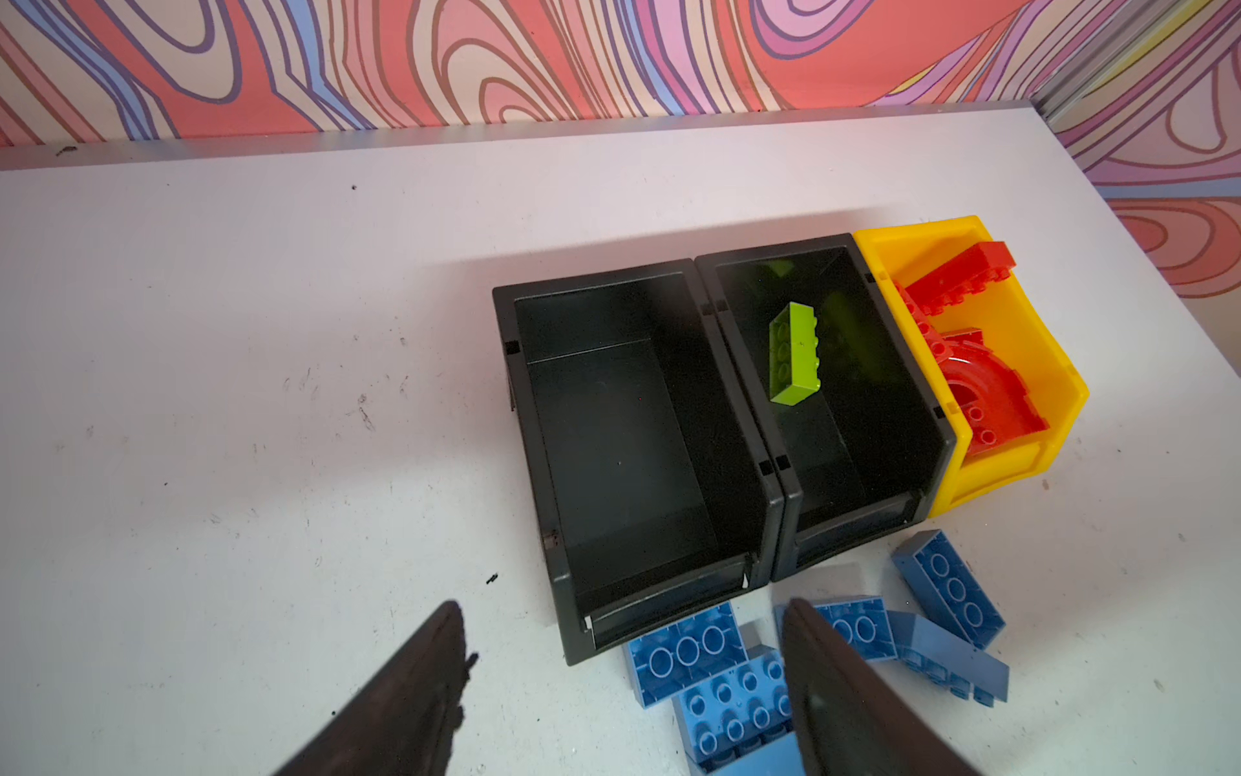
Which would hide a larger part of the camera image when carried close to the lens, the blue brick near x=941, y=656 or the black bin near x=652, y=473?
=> The black bin
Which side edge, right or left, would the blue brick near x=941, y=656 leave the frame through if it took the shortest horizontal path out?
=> Right
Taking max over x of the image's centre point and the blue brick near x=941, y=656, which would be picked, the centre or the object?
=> The object
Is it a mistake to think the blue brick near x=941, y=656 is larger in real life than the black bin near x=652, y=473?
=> Yes
